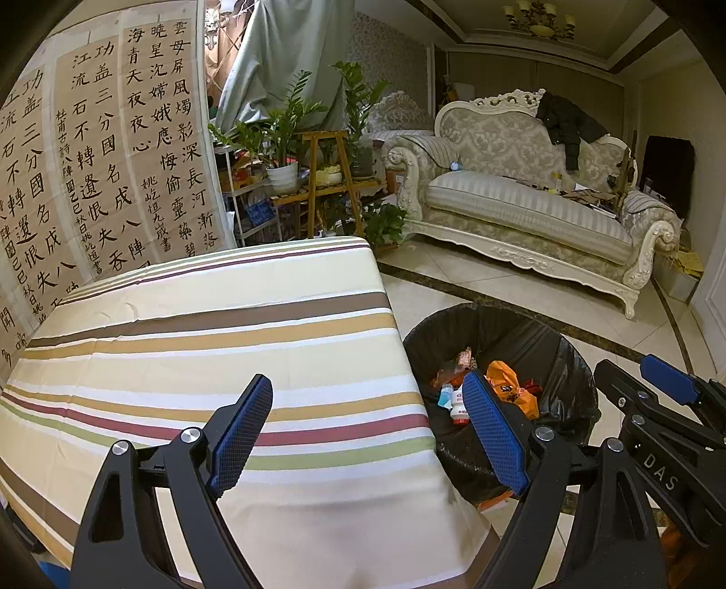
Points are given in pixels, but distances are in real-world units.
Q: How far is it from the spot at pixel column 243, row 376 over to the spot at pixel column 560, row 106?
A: 2.261m
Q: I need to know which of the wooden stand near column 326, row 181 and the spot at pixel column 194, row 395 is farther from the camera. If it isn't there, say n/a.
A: the wooden stand near column 326, row 181
